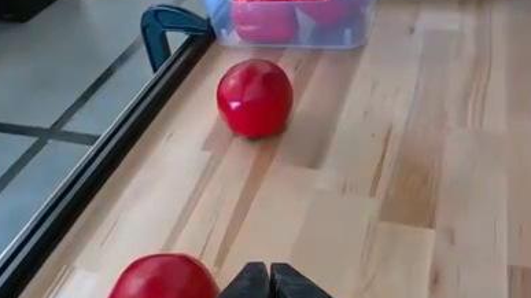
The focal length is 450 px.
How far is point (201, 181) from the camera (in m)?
0.381
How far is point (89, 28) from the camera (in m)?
2.842
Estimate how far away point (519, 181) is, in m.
0.320
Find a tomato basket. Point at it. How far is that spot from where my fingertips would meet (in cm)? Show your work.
Where the fingertips would meet: at (271, 286), depth ≈ 11.0 cm
Tomato basket: at (329, 21), depth ≈ 46.2 cm
Forward = object depth − fingertip depth = 46.2 − 11.0 = 35.2 cm
Right of the fingertips ≈ 9.4 cm
Down from the fingertips ≈ -21.4 cm
Distance = √(forward² + right² + down²) = √(35.2² + 9.4² + (-21.4)²) = 42.3 cm
